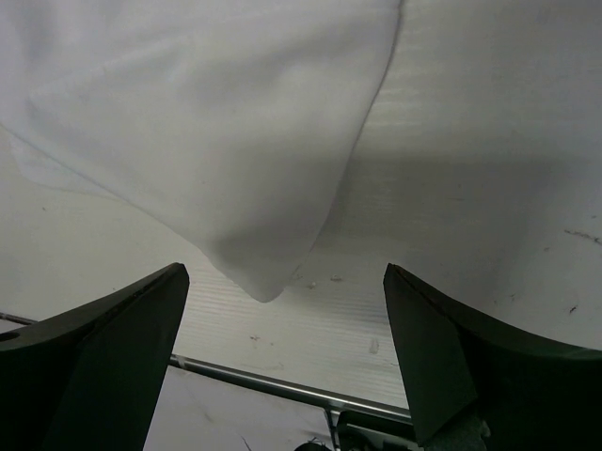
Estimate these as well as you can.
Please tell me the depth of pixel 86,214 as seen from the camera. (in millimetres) 219 mm.
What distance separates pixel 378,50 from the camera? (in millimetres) 115 mm.
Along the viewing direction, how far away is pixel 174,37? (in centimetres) 13.4 cm.
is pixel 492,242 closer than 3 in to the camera No.
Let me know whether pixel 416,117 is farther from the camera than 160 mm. No.
